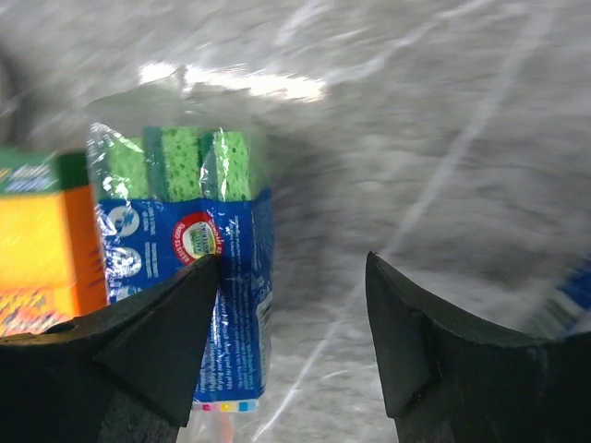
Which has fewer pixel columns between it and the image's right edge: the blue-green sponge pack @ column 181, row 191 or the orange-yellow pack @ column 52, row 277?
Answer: The blue-green sponge pack
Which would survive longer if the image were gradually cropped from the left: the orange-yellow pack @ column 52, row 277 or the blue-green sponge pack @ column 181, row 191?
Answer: The blue-green sponge pack
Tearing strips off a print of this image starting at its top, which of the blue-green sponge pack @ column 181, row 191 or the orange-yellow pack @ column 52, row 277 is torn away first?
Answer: The blue-green sponge pack
